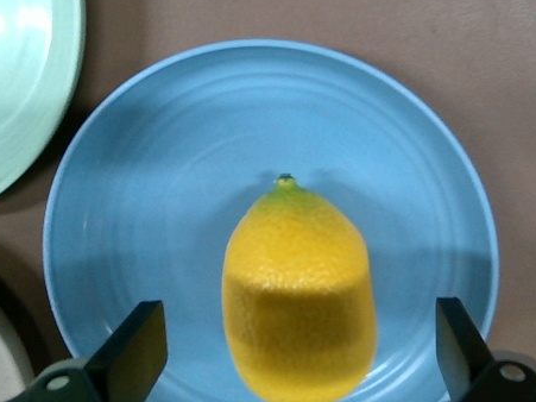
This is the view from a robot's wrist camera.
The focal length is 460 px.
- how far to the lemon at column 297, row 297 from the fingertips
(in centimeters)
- 0.8 cm.
